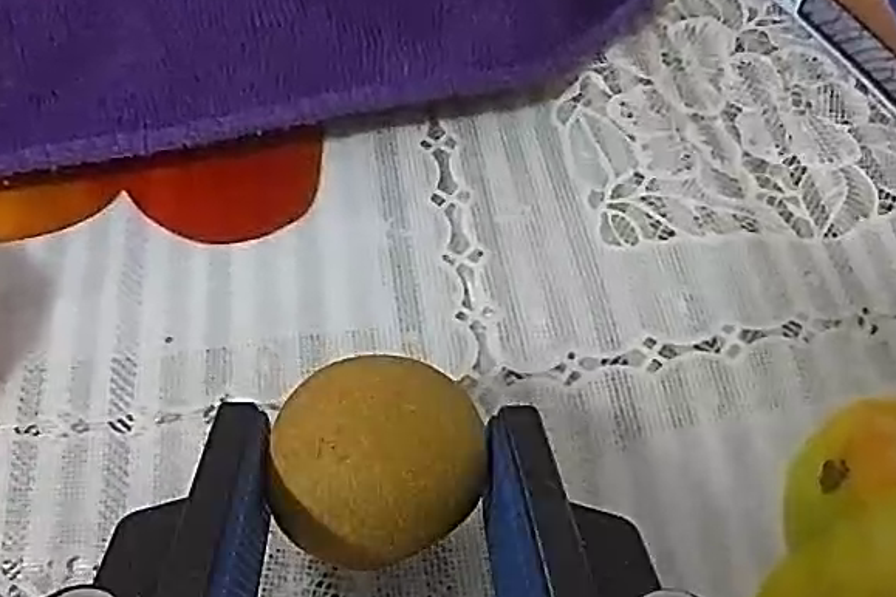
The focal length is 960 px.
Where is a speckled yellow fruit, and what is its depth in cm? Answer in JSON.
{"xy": [379, 481], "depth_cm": 10.3}
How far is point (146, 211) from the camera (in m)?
0.17
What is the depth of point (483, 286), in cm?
15.8
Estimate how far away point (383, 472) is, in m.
0.10
